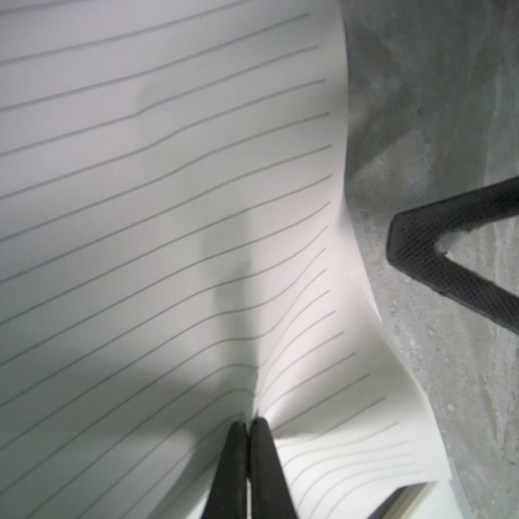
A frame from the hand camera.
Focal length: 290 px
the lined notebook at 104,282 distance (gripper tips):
6.2cm
